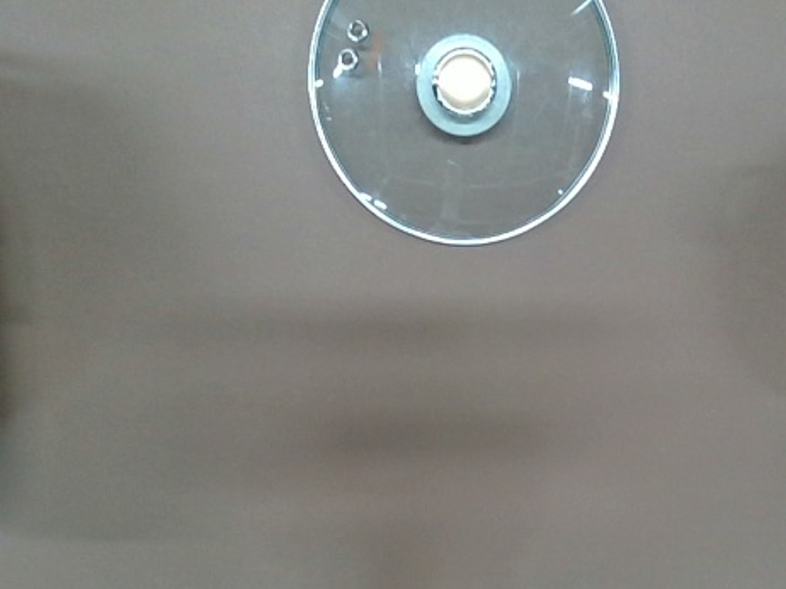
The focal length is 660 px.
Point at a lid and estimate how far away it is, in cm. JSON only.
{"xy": [467, 72], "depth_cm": 49.4}
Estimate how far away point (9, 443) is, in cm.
56.8
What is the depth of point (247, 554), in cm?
60.4
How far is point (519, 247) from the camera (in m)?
0.544
